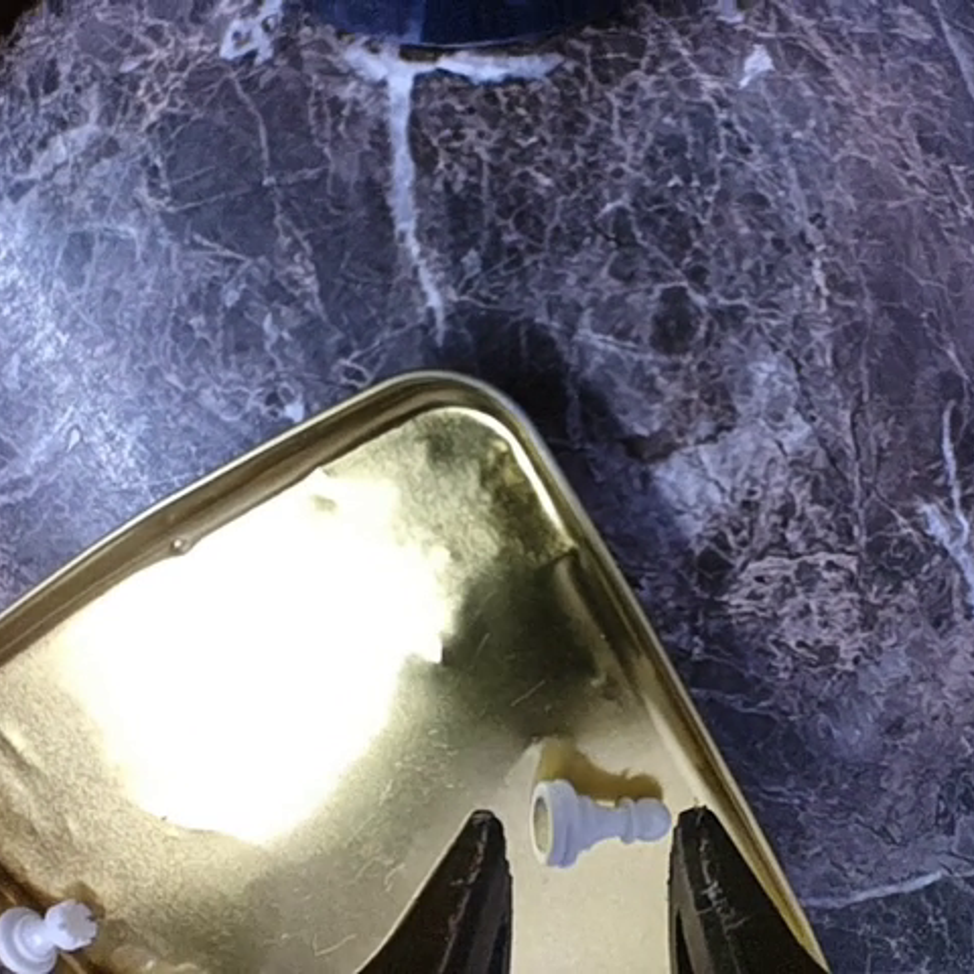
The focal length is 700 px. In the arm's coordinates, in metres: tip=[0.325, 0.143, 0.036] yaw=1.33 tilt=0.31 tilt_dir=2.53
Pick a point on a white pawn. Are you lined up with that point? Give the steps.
White pawn: pixel (569, 822)
Where the gripper would land: (578, 777)
Gap right in the image ≈ -0.002 m
Gap up in the image ≈ -0.007 m
Image right, in the arm's axes = (cos(yaw), sin(yaw)) = (cos(1.33), sin(1.33)) = (0.238, 0.971)
Image up, in the arm's axes = (-sin(yaw), cos(yaw)) = (-0.971, 0.238)
Move = gap right × image right + gap up × image up = -0.002 × (0.238, 0.971) + (-0.007) × (-0.971, 0.238) = (0.006, -0.004) m
Goal = tip + move = (0.325, 0.143) + (0.006, -0.004) = (0.331, 0.139) m
Distance to move = √(0.006² + (-0.004)²) = 0.007 m
Lined up (within 0.02 m)? 0.007 < 0.02, so yes
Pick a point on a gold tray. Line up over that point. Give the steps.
Gold tray: pixel (238, 725)
Where the gripper would land: (578, 777)
Gap right in the image ≈ -0.061 m
Gap up in the image ≈ 0.008 m
Image right, in the arm's axes = (cos(yaw), sin(yaw)) = (cos(1.33), sin(1.33)) = (0.238, 0.971)
Image up, in the arm's axes = (-sin(yaw), cos(yaw)) = (-0.971, 0.238)
Move = gap right × image right + gap up × image up = -0.061 × (0.238, 0.971) + 0.008 × (-0.971, 0.238) = (-0.022, -0.057) m
Goal = tip + move = (0.325, 0.143) + (-0.022, -0.057) = (0.303, 0.086) m
Distance to move = √((-0.022)² + (-0.057)²) = 0.061 m
Lined up before moving (within 0.02 m)? 0.061 ≥ 0.02, so no
